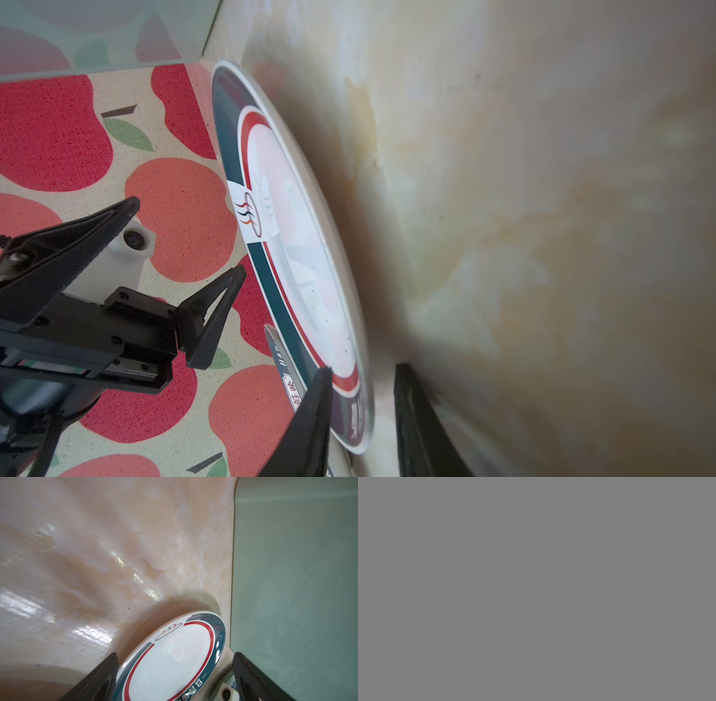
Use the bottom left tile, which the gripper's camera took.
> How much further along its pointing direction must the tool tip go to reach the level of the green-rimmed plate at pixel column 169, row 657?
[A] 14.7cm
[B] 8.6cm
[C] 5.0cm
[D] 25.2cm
[C]
